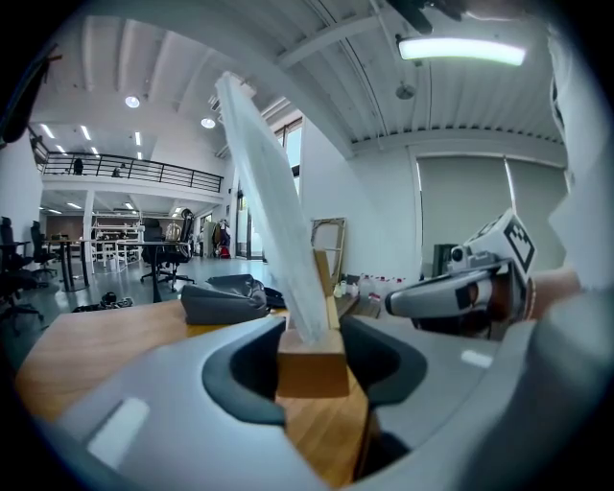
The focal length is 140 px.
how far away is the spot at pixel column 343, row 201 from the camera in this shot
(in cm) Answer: The estimated depth of the spot at pixel column 343, row 201 from the camera is 250.3 cm.
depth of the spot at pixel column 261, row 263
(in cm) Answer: The spot at pixel column 261, row 263 lies at roughly 425.5 cm from the camera.
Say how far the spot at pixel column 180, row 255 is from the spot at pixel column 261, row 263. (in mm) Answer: The distance from the spot at pixel column 180, row 255 to the spot at pixel column 261, row 263 is 2636 mm.
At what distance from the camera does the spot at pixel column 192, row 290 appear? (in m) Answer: The spot at pixel column 192, row 290 sits 0.405 m from the camera.
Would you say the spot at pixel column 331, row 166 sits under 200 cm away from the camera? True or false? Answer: false
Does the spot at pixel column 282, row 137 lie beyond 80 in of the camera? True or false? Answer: true
